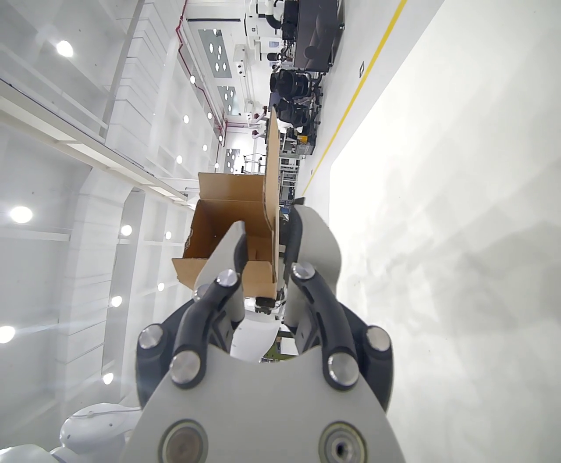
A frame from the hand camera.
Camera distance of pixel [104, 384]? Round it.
330 centimetres
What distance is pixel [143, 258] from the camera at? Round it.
430 centimetres
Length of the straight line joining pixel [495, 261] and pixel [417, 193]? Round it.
13 centimetres
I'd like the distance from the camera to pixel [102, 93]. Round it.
315 centimetres
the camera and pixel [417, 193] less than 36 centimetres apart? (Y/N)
Y
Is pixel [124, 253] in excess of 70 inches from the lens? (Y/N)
Y
